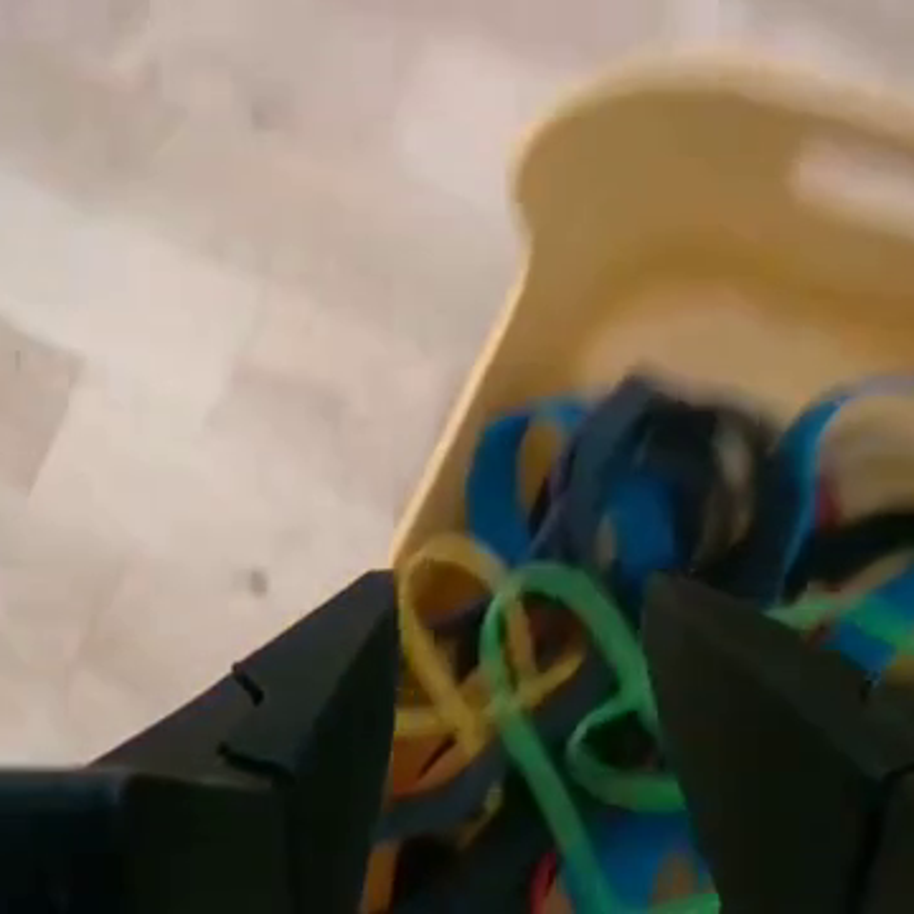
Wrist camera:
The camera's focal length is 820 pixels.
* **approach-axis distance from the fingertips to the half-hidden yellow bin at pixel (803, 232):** 3.1 inches
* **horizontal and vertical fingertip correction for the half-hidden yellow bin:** 2.5 inches to the right, then 1.6 inches up
